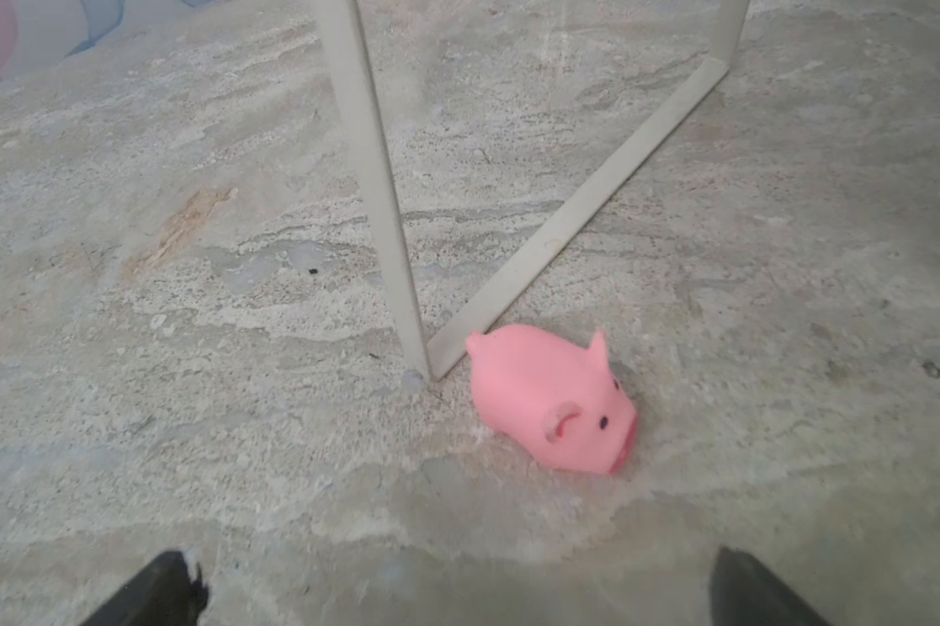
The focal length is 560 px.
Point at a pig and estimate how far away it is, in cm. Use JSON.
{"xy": [549, 398], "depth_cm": 14.5}
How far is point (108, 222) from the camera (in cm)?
25.0
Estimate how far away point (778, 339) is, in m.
0.18
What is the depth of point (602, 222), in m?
0.22
